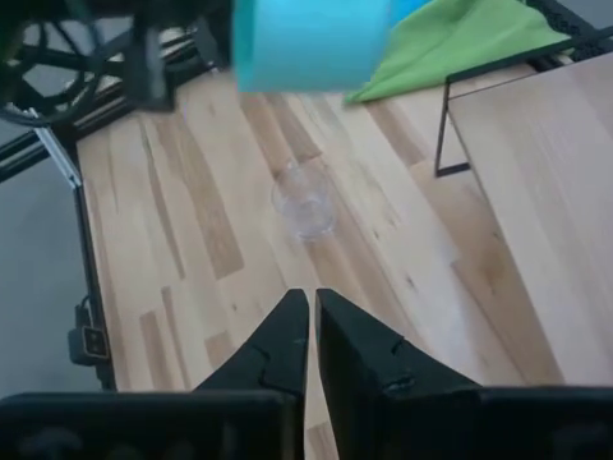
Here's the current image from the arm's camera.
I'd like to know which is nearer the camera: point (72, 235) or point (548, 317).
Point (548, 317) is closer.
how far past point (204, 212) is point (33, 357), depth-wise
Close to 100.2 cm.
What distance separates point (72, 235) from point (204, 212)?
Just about 154.8 cm.
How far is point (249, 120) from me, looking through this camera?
70.2 cm or so.
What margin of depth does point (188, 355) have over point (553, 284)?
Estimated 19.5 cm.
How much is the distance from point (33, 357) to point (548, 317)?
Roughly 192.8 cm.
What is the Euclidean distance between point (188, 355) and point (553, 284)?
That's roughly 43.2 cm.
